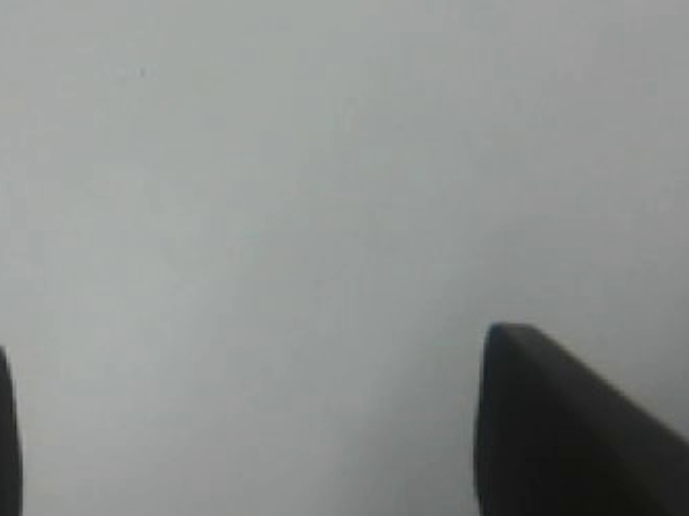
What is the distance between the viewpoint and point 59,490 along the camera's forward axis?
26.6cm

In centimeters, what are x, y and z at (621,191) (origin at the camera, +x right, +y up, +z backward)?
(6.8, 1.7, -26.7)

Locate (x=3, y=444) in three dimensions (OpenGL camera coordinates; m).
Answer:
(-0.034, -0.019, -0.103)

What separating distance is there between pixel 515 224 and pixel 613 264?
0.024 meters

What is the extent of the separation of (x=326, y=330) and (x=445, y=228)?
39 millimetres

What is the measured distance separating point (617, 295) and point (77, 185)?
0.141 metres

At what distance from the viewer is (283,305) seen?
0.875ft

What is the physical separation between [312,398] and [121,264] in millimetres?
61

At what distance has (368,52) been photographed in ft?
0.899

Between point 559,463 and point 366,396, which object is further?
point 366,396

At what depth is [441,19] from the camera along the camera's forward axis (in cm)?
27.5

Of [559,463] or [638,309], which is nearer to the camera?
[559,463]

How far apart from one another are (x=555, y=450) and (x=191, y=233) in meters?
0.181

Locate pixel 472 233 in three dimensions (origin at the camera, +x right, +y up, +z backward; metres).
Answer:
(0.032, 0.007, -0.267)

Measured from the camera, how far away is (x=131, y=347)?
0.269 m

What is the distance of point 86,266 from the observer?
10.73 inches

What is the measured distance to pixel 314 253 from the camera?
0.267 metres

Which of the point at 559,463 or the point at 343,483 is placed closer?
the point at 559,463

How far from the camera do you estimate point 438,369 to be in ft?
0.373

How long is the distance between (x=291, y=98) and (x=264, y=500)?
10.2 centimetres

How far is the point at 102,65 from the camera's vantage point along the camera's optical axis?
27.9 centimetres
